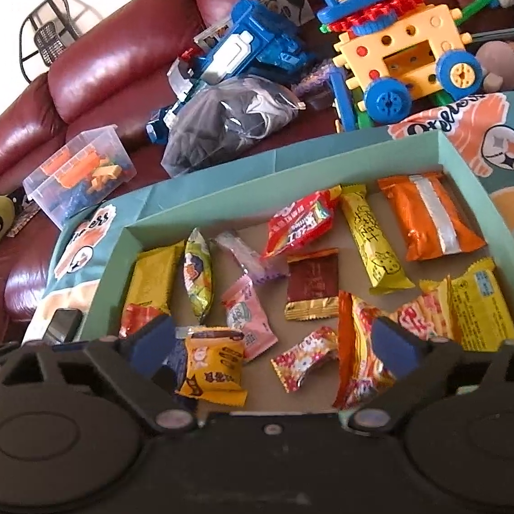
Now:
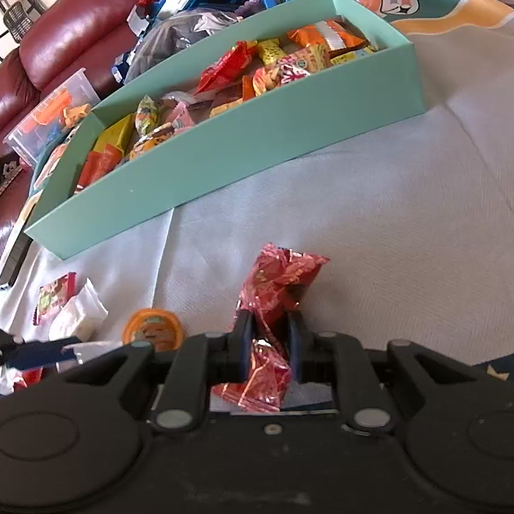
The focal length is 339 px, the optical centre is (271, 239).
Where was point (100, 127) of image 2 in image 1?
[136, 247]
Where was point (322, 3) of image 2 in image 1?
[425, 150]
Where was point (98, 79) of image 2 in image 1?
[129, 127]
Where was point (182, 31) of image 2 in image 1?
[232, 109]
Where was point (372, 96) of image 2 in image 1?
hidden
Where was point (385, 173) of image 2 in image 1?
hidden
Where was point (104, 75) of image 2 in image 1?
[137, 125]
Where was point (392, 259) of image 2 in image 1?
out of view
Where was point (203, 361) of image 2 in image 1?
on the gripper
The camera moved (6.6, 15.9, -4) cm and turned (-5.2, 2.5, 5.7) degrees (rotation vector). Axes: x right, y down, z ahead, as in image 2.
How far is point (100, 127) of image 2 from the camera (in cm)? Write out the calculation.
Same point in image 1: (136, 247)
Lens distortion: too large to triangulate
Depth by eye ≈ 43.5 cm
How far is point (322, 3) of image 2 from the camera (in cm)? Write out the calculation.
Same point in image 1: (425, 150)
Lens distortion: too large to triangulate
Depth by eye ≈ 33.9 cm
